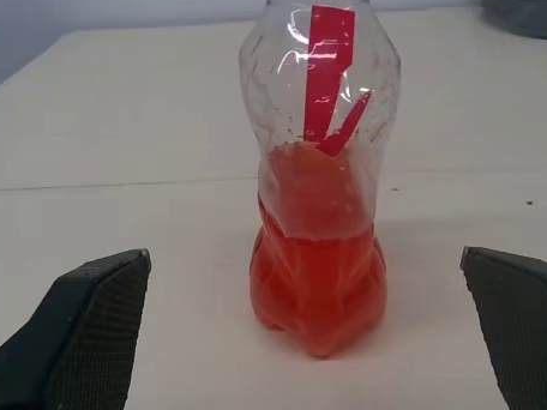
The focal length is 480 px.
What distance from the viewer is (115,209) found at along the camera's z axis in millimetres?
285

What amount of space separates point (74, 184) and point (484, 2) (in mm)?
471

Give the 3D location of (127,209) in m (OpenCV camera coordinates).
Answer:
(-0.088, 0.003, 0.284)

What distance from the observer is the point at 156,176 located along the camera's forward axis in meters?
0.311

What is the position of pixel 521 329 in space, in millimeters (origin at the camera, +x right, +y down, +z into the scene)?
(42, 21, 80)

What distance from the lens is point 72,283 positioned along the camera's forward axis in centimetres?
7.5

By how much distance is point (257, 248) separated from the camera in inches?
7.61

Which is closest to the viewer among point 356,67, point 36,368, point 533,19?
point 36,368

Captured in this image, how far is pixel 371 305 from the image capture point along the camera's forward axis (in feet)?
0.593

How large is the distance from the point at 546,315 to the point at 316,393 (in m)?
0.117

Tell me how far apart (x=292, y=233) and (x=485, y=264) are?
76mm

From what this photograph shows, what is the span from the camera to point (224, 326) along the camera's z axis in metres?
0.202

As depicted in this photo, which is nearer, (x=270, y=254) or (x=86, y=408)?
(x=86, y=408)

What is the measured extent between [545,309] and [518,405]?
1.9 cm

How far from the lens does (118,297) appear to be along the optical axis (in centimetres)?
8.2

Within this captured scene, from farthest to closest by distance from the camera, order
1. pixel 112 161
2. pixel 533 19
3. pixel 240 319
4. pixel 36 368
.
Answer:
pixel 533 19, pixel 112 161, pixel 240 319, pixel 36 368

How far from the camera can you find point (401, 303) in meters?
0.205

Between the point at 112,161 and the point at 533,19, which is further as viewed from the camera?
the point at 533,19

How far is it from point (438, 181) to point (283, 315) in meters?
0.149

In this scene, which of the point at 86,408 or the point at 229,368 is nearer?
the point at 86,408

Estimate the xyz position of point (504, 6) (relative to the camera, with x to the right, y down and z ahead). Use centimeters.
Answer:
(23.7, -20.4, 48.7)

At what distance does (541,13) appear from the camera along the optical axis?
1.499 ft

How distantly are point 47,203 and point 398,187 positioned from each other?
0.711 feet
